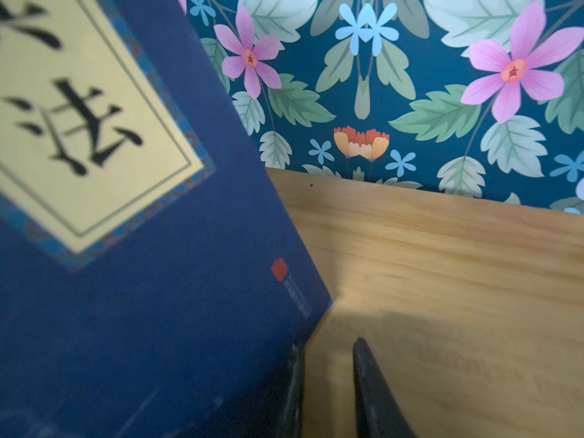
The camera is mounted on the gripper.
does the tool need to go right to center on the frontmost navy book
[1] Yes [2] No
2
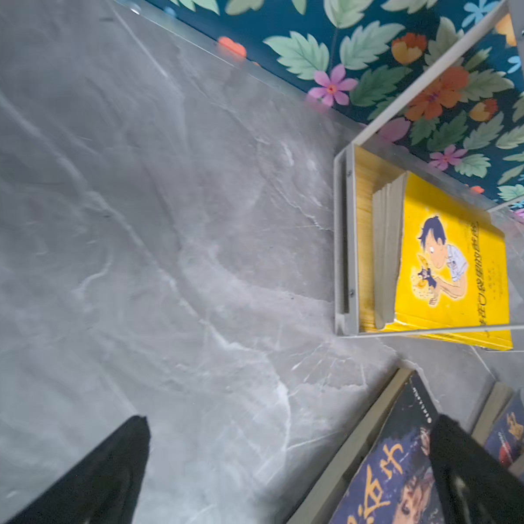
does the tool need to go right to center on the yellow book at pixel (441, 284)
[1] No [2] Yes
2
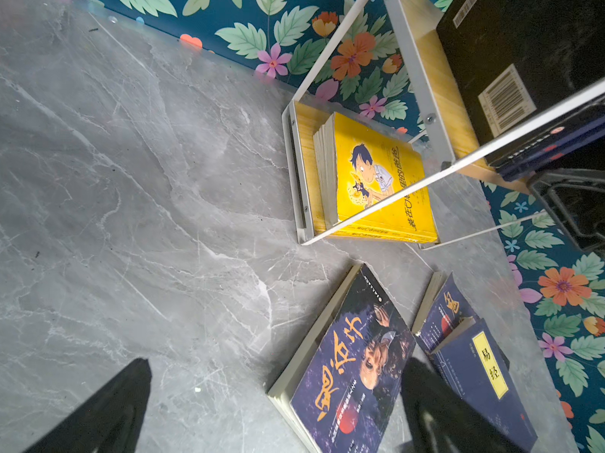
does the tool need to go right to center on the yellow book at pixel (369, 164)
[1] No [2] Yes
2
